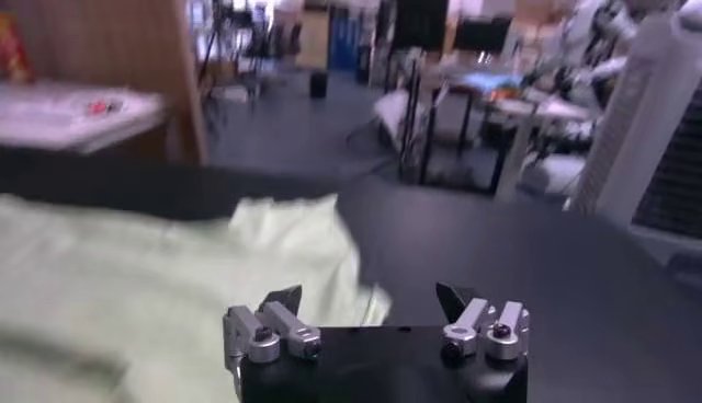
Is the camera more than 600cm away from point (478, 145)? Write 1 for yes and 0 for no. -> 0
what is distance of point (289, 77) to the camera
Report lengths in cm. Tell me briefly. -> The z-distance from the camera to point (289, 77) is 652.5cm.
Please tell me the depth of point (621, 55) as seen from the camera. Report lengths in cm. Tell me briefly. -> The distance from the camera to point (621, 55) is 229.6cm.
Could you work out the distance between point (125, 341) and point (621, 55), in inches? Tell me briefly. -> From point (125, 341) to point (621, 55) it is 117.0in.
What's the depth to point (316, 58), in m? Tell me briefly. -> Looking through the camera, point (316, 58) is about 7.357m away.
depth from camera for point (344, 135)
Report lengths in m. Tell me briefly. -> The distance from the camera to point (344, 135) is 3.704m.
